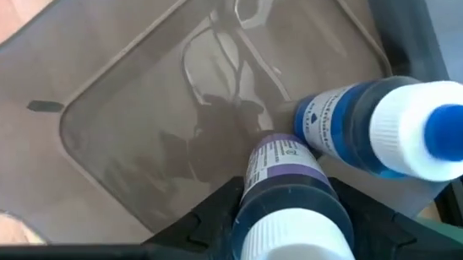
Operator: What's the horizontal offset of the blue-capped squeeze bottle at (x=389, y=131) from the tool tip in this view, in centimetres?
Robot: right 2.3 centimetres
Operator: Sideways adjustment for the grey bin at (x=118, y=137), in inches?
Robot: left 3.7 inches
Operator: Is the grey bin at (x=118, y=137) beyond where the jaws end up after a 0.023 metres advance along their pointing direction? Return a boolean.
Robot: true
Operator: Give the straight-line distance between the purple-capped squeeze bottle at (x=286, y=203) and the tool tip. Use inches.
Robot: 1.5 inches
